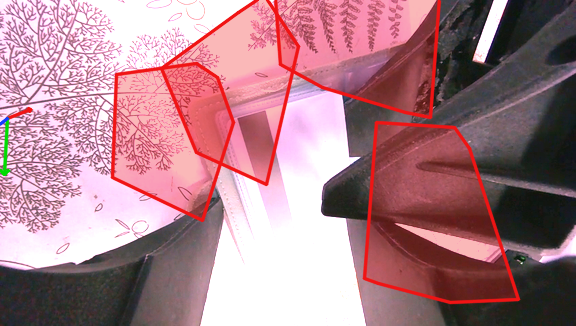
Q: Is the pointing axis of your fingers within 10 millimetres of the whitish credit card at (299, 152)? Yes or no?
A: No.
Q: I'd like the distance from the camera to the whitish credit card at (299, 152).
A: Approx. 143 millimetres.
